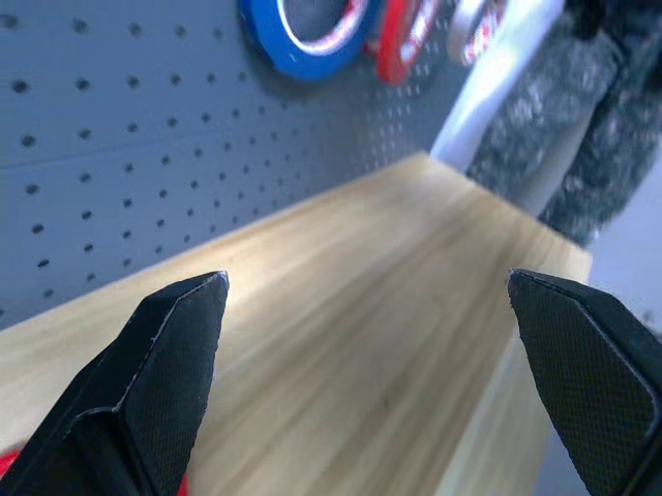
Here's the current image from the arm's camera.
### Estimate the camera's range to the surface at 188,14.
roughly 20.3 cm

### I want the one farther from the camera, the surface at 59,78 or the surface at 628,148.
the surface at 628,148

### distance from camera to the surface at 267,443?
roughly 24.0 cm

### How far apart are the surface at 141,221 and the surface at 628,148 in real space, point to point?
roughly 101.1 cm

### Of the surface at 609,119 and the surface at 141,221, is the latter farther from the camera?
no

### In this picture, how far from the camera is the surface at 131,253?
roughly 28.3 cm

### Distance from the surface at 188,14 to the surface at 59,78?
roughly 6.9 cm

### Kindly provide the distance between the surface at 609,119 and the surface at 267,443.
roughly 100.5 cm

